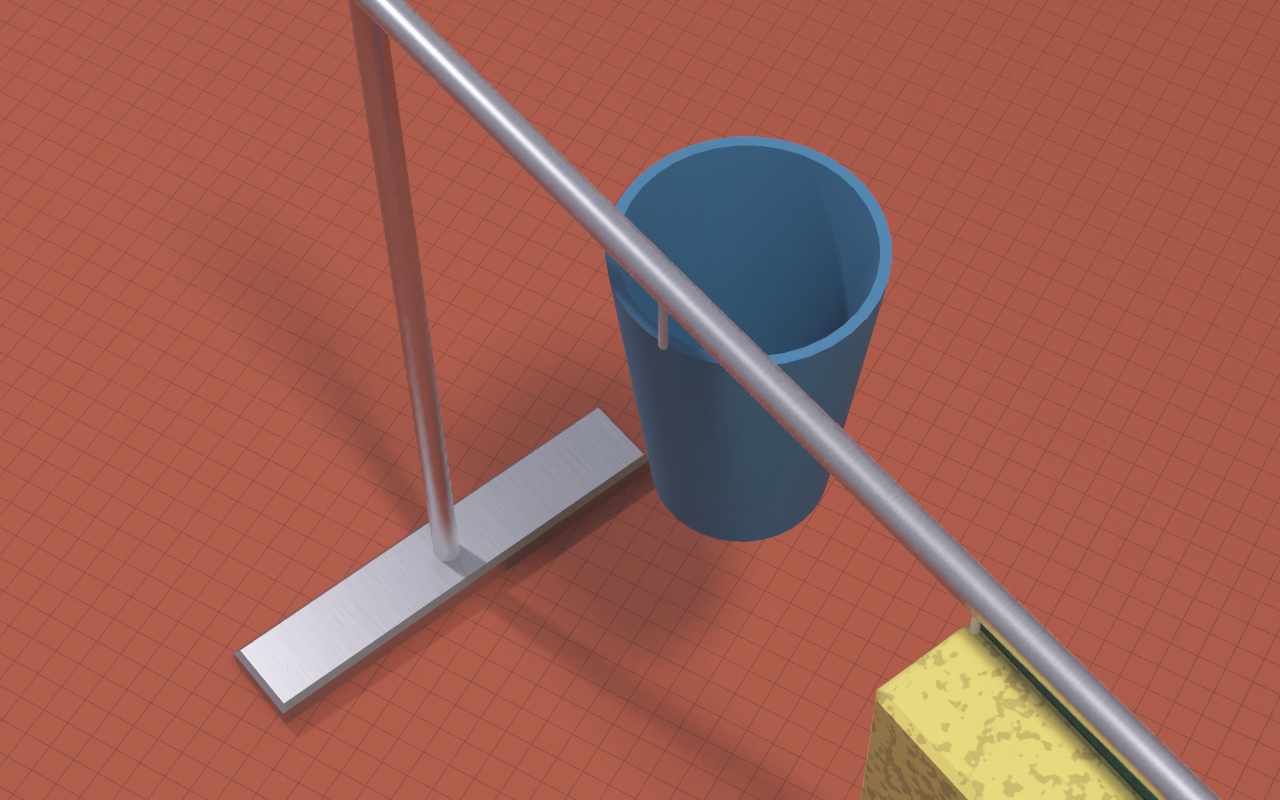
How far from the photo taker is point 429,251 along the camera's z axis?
100.0cm

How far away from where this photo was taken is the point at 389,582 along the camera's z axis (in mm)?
906

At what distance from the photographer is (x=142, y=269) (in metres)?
0.997

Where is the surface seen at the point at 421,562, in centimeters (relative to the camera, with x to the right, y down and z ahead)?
(-7.6, 5.7, 91.0)

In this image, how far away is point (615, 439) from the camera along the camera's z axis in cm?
93.7

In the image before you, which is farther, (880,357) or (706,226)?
(880,357)

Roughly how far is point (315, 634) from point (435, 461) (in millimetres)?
84

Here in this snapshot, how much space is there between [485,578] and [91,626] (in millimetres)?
138

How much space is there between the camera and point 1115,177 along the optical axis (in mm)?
1015

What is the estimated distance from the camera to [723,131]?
1.030 meters

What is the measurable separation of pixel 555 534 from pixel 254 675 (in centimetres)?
11.7

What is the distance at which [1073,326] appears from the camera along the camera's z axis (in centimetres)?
97.7

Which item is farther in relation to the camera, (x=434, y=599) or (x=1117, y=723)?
(x=434, y=599)

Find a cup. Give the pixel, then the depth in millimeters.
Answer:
[782,289], 714 millimeters

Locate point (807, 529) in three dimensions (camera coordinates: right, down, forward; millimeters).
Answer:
(60, 46, 929)

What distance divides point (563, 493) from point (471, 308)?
9.7 cm

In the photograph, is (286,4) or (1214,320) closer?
(1214,320)

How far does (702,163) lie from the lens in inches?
26.68
